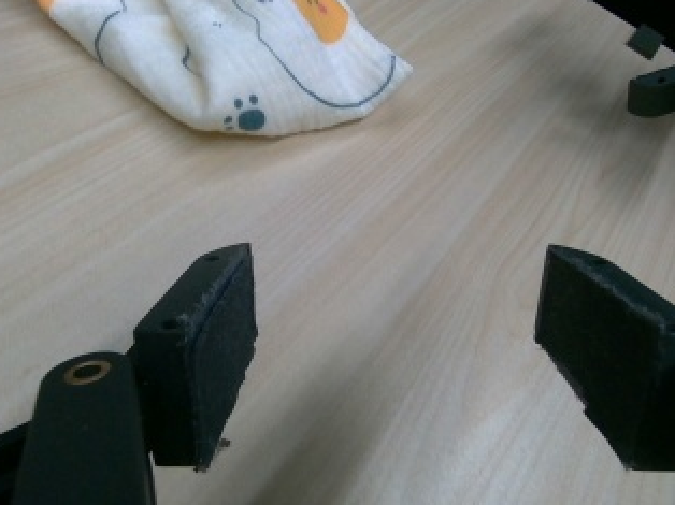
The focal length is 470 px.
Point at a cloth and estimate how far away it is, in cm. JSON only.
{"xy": [224, 54], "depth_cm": 16.0}
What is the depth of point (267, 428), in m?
0.125
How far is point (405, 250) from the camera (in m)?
0.173
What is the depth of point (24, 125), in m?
0.156
